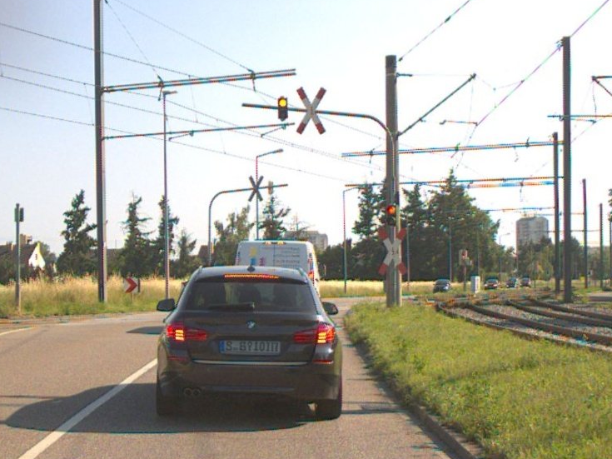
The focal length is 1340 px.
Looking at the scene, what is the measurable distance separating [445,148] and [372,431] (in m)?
56.8

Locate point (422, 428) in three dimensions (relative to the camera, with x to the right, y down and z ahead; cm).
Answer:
(110, 179, 1274)

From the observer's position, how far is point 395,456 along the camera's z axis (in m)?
10.8

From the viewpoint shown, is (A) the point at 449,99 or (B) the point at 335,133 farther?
(A) the point at 449,99

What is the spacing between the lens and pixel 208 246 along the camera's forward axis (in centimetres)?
6738

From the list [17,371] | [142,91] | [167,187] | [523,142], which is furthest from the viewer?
[523,142]

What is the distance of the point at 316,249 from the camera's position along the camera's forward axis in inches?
1260

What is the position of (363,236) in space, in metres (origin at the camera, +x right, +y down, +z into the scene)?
(1.59, 0.21, 37.50)

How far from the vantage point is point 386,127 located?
41.0m

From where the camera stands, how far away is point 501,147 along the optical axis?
67.9m

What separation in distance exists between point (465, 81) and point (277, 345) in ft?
96.2

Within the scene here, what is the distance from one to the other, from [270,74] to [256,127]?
69.1 inches

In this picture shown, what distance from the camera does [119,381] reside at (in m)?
17.2

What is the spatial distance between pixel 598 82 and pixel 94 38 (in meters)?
17.3

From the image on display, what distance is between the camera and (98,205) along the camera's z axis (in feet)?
154

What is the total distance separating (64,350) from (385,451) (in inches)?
488

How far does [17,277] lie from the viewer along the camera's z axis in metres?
40.7

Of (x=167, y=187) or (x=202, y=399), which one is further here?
(x=167, y=187)

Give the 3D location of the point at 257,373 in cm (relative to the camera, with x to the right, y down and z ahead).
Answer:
(-45, 127, 1246)

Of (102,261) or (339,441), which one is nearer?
(339,441)

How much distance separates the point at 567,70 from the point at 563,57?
0.62 m

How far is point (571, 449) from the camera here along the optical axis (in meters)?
9.06

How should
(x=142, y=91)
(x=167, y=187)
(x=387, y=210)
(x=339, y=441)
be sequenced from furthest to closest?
(x=167, y=187) > (x=142, y=91) > (x=387, y=210) > (x=339, y=441)
